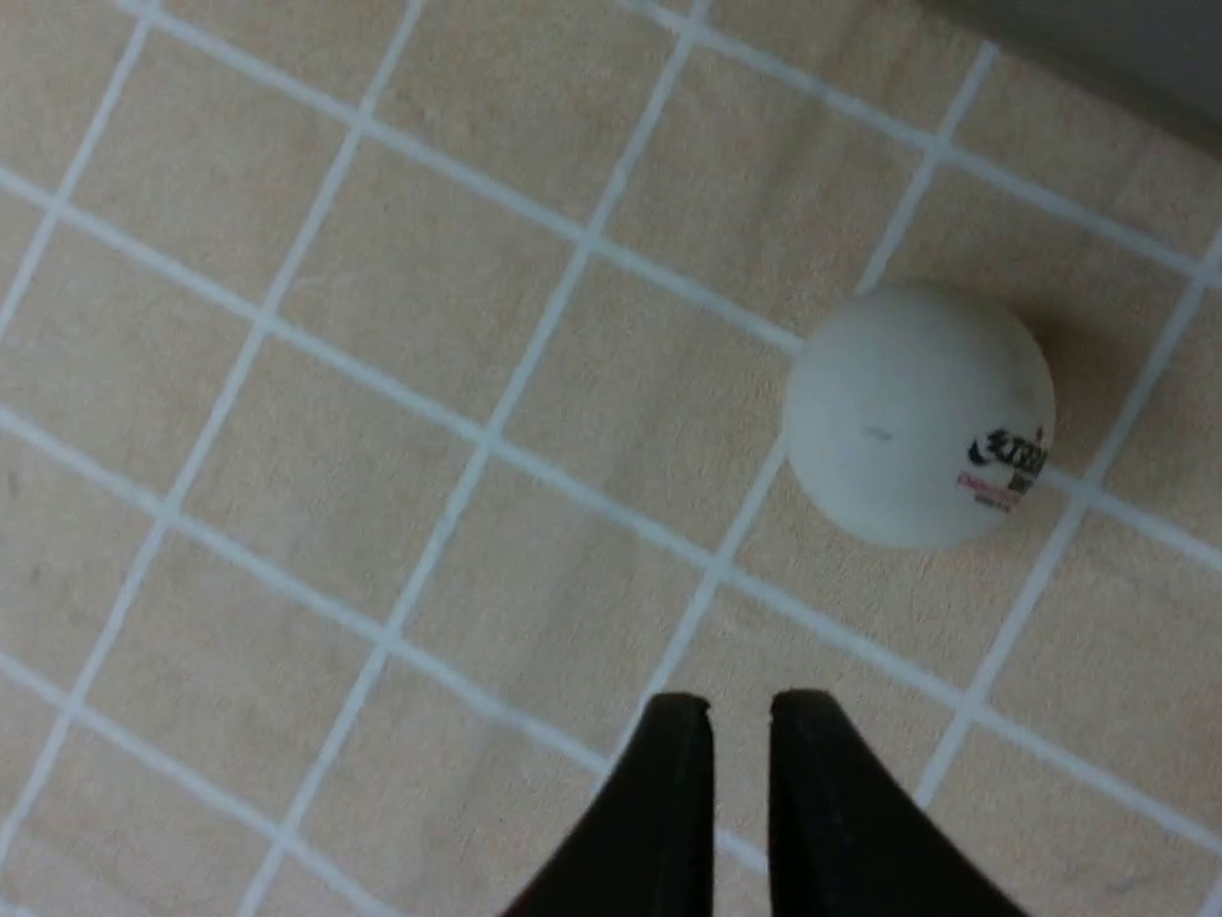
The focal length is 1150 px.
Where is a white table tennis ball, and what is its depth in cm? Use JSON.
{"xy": [918, 390], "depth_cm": 15.8}
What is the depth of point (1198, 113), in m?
0.17
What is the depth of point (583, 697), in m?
0.20
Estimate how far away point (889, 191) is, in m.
0.20
